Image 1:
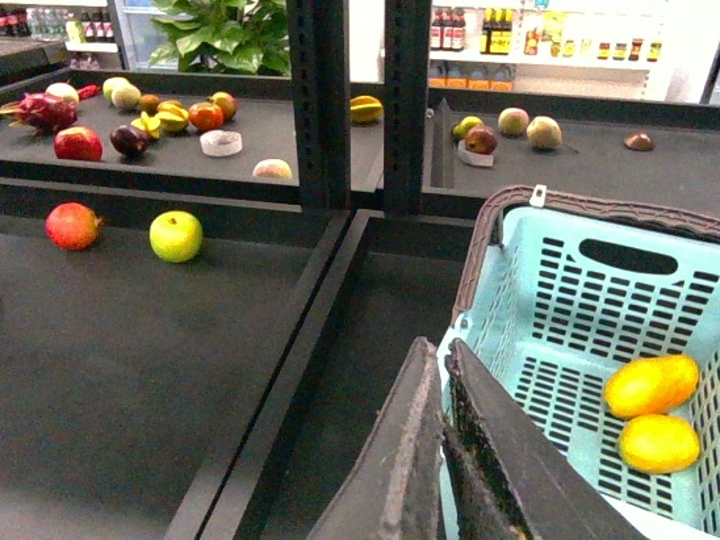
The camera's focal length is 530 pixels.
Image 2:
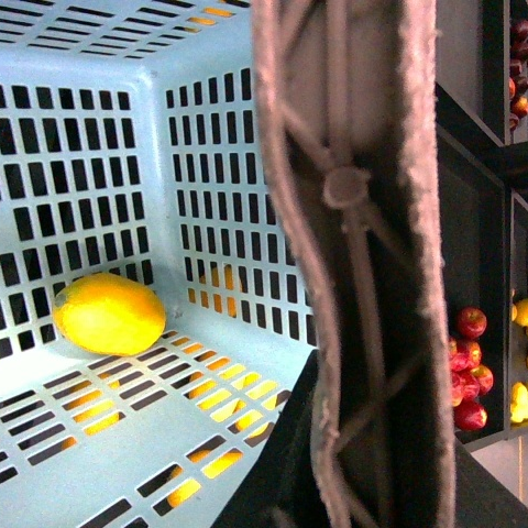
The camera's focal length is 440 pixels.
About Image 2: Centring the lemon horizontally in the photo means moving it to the right.
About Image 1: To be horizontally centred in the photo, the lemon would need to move left.
